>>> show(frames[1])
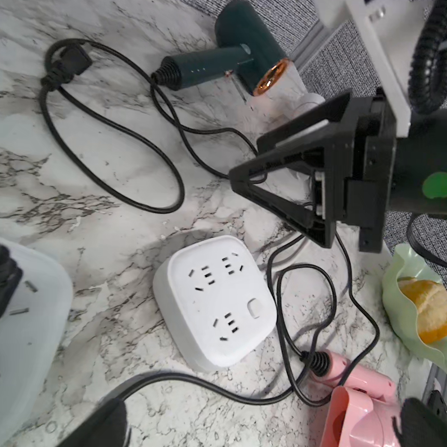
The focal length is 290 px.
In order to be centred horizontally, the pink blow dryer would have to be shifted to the left.
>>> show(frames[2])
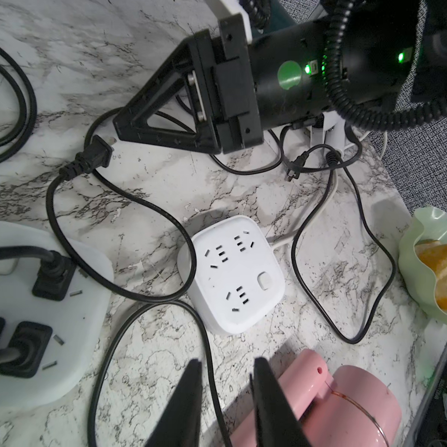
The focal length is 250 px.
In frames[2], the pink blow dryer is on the right.
